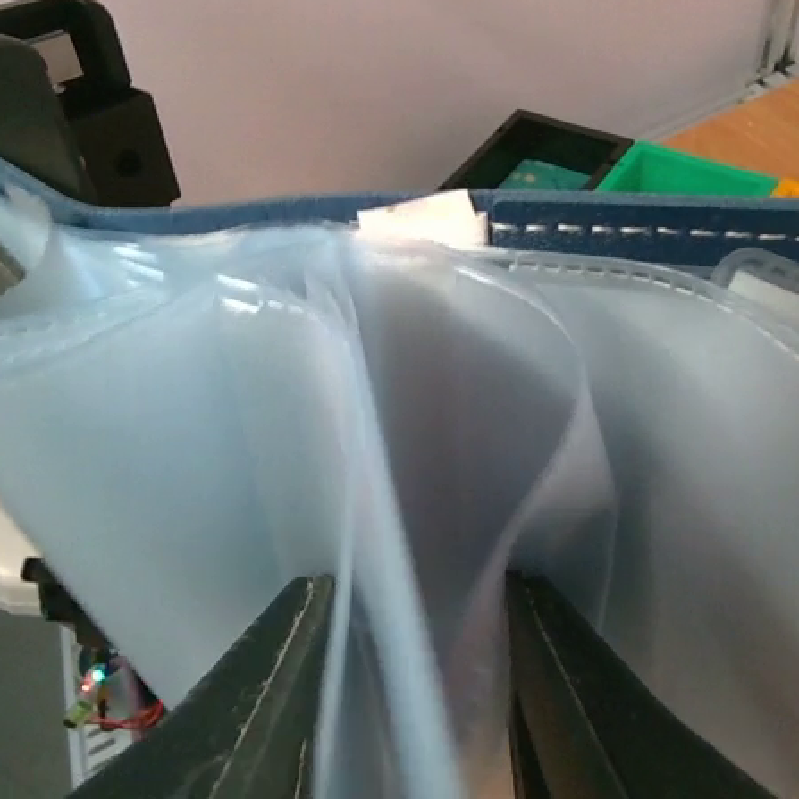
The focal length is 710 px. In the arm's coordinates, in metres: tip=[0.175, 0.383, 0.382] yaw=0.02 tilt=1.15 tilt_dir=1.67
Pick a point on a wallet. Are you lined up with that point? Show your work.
Wallet: pixel (218, 404)
Where the gripper would land if lowered straight down: (419, 613)
Error right in the picture ≈ -0.020 m
Error up in the picture ≈ 0.016 m
Picture right, in the arm's axes = (cos(yaw), sin(yaw)) = (cos(0.02), sin(0.02)) = (1.000, 0.020)
Picture up, in the arm's axes = (-sin(yaw), cos(yaw)) = (-0.020, 1.000)
Move = error right * picture right + error up * picture up = -0.020 * (1.000, 0.020) + 0.016 * (-0.020, 1.000) = (-0.020, 0.016) m
Target = tip + move = (0.175, 0.383) + (-0.020, 0.016) = (0.155, 0.399) m
Length of the move = sqrt((-0.020)^2 + 0.016^2) = 0.026 m
Lined up (within 0.02 m)? 0.026 >= 0.02, so no
